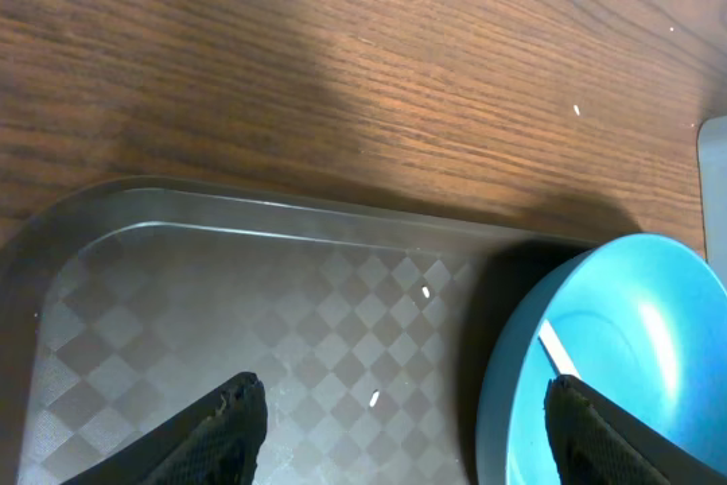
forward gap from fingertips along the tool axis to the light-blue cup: 0.158 m.
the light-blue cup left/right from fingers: Right 0.144 m.
